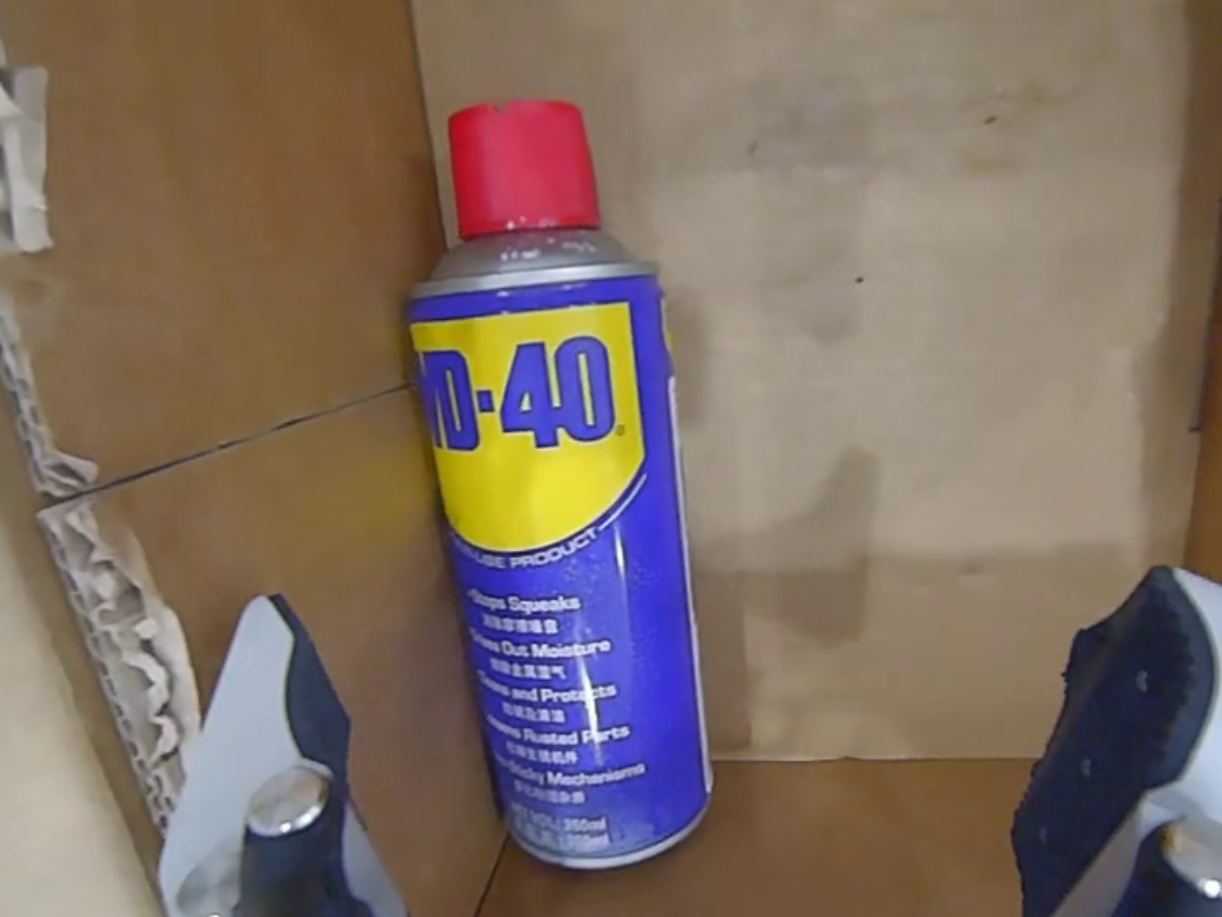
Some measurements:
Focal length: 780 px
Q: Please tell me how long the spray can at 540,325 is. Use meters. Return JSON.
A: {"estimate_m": 0.191}
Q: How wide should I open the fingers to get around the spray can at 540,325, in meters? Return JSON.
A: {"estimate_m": 0.059}
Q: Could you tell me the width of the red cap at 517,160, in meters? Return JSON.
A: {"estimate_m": 0.032}
